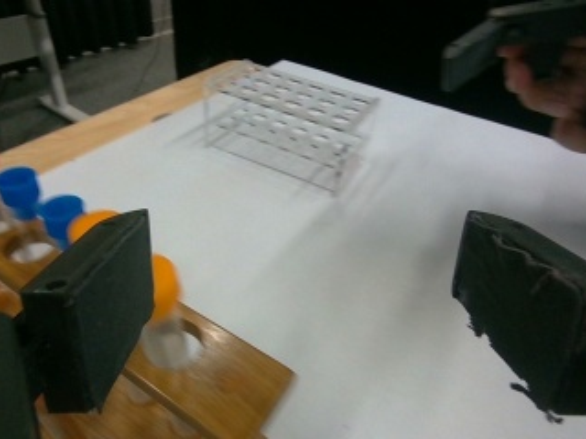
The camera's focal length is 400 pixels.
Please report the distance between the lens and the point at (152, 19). About 249.9 centimetres from the camera.
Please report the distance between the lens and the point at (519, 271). About 7.5 centimetres from the camera.
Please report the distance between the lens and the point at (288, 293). About 28.7 centimetres from the camera.
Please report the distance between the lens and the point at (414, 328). About 27.7 centimetres from the camera.
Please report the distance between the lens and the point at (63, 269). About 6.6 centimetres from the camera.
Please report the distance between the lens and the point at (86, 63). About 212.8 centimetres from the camera.
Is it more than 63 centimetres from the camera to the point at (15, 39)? yes
